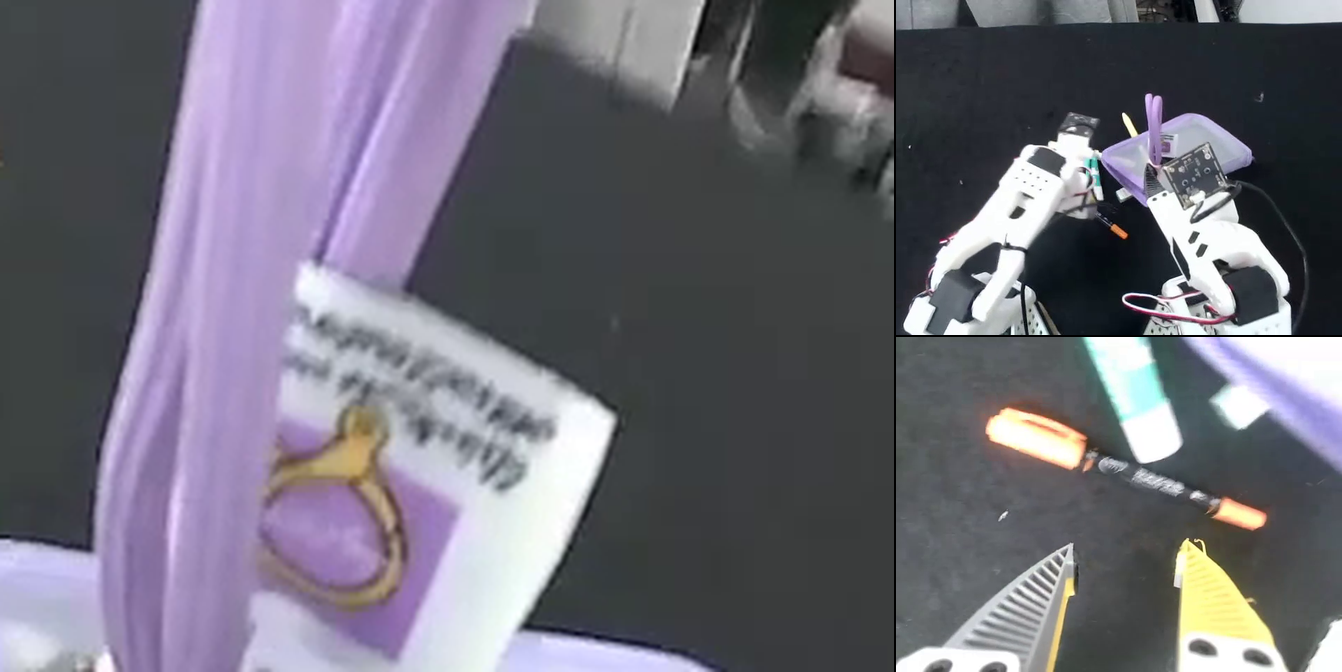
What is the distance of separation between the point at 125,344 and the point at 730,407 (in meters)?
0.165

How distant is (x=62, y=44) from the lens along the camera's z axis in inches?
16.77

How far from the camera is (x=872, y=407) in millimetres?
439

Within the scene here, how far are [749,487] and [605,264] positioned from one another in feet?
0.253

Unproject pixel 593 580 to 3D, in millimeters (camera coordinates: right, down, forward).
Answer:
(36, 60, 371)

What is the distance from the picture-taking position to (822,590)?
0.392 m

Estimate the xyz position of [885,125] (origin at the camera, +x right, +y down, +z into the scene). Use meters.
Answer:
(0.454, -0.217, 1.683)

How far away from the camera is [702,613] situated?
37.6cm

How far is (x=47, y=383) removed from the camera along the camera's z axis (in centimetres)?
35.4

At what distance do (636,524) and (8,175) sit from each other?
18.6 cm

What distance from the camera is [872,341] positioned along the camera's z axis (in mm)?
455

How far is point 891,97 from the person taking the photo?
1.733 m

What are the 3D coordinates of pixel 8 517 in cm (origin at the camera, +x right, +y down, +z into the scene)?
(-9.8, 4.0, 32.8)

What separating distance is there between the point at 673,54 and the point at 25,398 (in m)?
0.305

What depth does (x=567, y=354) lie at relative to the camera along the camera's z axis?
0.414 metres

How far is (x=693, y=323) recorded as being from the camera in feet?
1.433

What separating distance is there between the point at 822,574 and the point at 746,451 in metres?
0.038
